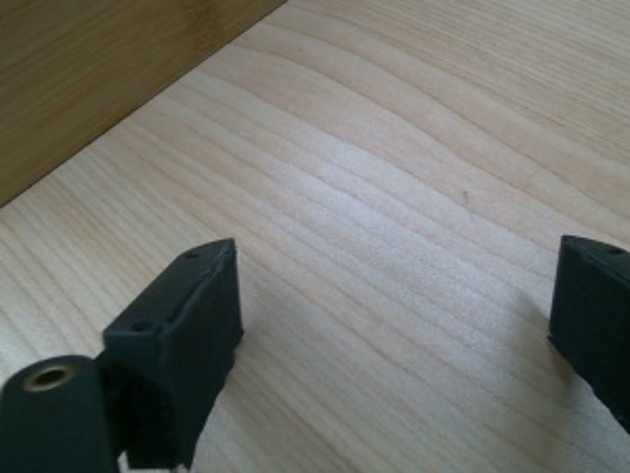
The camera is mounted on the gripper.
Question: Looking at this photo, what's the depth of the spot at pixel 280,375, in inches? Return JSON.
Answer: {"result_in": 4}

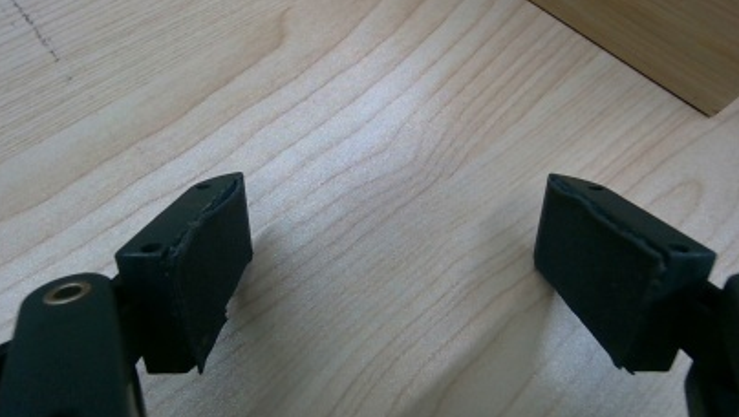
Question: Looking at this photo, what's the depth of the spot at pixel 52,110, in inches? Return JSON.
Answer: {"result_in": 5}

